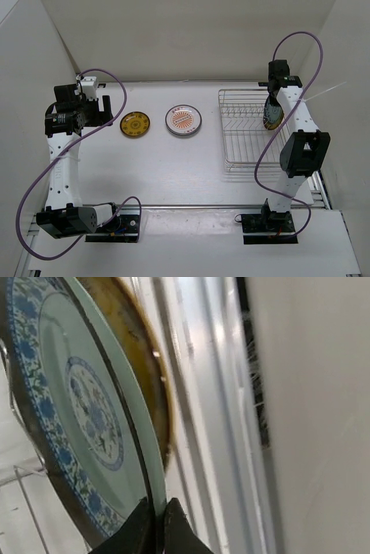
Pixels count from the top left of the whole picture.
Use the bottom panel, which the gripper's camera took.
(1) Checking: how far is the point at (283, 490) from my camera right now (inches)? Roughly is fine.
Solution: 18 inches.
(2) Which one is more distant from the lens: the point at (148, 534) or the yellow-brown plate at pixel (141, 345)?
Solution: The yellow-brown plate at pixel (141, 345).
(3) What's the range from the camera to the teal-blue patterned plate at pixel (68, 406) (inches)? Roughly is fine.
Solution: 7 inches.
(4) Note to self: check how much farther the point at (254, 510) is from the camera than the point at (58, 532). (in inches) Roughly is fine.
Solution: 4 inches.
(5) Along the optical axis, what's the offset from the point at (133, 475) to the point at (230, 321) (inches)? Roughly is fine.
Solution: 10 inches.
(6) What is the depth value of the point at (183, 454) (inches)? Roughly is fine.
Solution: 14 inches.
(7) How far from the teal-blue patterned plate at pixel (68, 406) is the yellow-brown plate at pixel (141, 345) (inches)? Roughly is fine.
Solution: 2 inches.
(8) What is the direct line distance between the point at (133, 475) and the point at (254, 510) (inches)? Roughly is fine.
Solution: 12 inches.
